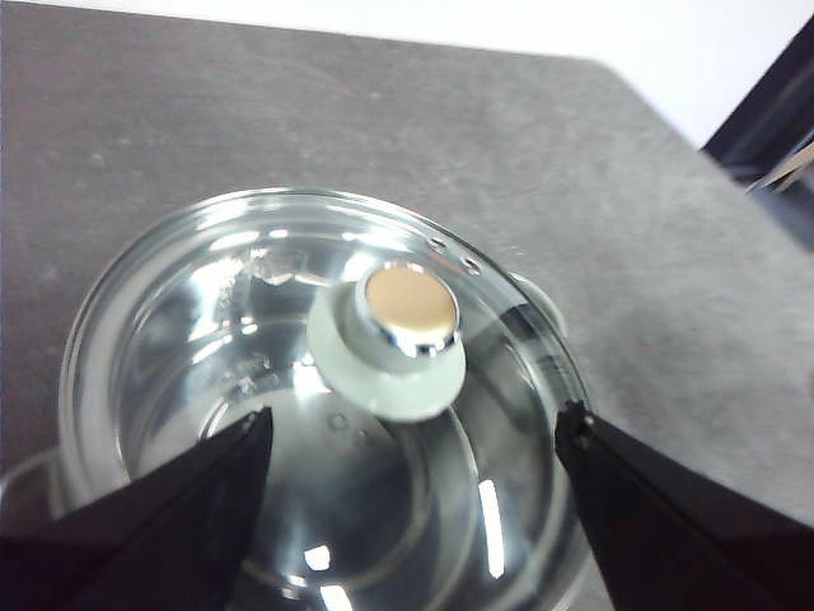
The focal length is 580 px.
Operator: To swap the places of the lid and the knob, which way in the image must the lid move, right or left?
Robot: Right.
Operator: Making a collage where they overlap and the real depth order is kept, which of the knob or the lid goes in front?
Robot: The knob.
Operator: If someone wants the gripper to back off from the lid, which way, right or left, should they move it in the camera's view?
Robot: Right.
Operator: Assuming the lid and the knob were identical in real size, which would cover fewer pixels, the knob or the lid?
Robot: The lid.
